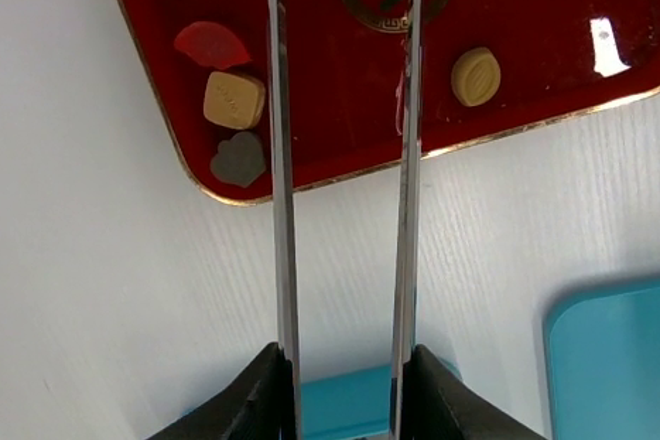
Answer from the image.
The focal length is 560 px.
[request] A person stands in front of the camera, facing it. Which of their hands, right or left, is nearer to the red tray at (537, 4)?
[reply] left
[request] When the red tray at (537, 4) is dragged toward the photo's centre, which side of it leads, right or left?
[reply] left
